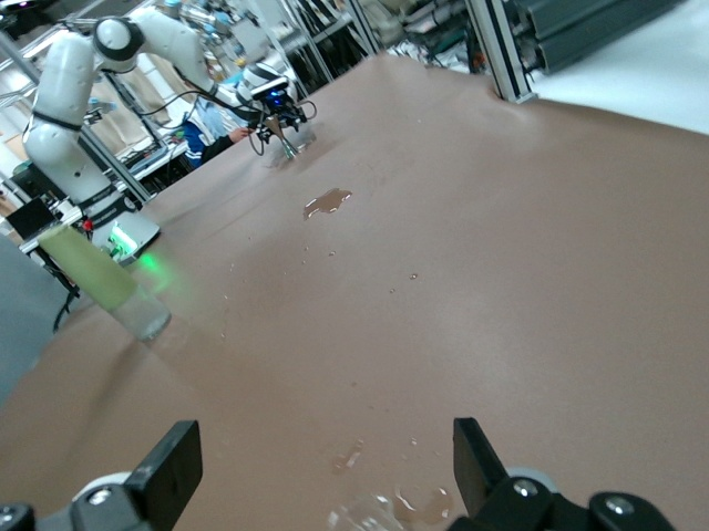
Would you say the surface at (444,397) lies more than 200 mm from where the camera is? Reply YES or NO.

YES

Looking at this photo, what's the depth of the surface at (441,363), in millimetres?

Its depth is about 401 mm.

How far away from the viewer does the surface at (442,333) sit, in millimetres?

Roughly 427 mm from the viewpoint.

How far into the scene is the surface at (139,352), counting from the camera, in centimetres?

About 74.7 cm from the camera.

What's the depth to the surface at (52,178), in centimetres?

110.0 cm or so.

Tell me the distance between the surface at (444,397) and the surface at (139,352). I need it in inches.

About 23.4 in, straight-line.

